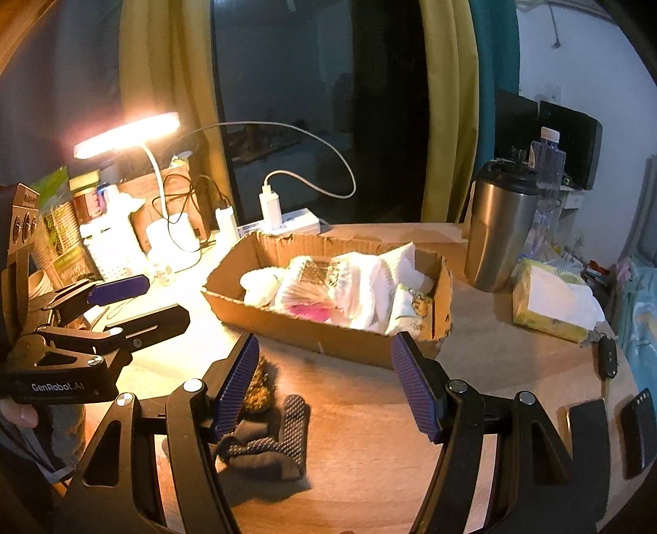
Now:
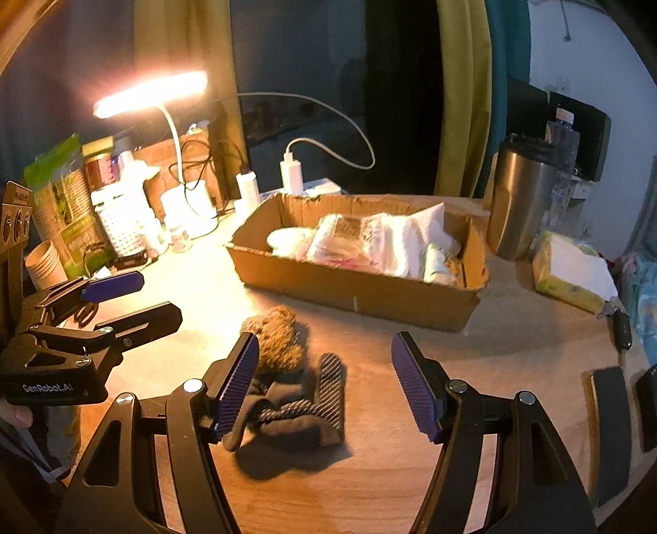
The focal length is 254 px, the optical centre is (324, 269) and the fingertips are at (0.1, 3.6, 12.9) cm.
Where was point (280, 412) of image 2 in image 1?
[245, 448]
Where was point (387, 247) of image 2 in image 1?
[354, 289]
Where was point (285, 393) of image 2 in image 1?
[251, 431]
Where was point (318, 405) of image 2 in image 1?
[281, 443]
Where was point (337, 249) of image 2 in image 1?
[304, 294]
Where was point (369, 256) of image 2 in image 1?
[334, 301]
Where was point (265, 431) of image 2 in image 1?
[233, 463]
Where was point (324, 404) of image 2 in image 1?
[287, 441]
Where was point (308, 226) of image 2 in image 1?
[281, 266]
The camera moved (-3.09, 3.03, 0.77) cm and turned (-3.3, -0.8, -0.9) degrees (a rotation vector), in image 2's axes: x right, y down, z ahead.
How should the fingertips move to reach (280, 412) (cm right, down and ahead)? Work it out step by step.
Same point in image 1: (245, 448)
Lens distortion: too large to triangulate
Estimated depth ~ 15.8 cm
Right of the camera ~ -3.2 cm
Down from the camera ~ 10.2 cm
From the fingertips = (right, down, depth) - fingertips = (-3.2, 10.2, 15.8) - (0.1, 3.6, 12.9) = (-3.3, 6.6, 2.9) cm
Would the fingertips close on that exact spot? no
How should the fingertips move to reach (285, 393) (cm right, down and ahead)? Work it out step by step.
Same point in image 1: (251, 431)
Lens distortion: too large to triangulate
Estimated depth ~ 17.6 cm
Right of the camera ~ -3.0 cm
Down from the camera ~ 9.6 cm
From the fingertips = (right, down, depth) - fingertips = (-3.0, 9.6, 17.6) - (0.1, 3.6, 12.9) = (-3.1, 6.0, 4.7) cm
Would the fingertips close on that exact spot? no
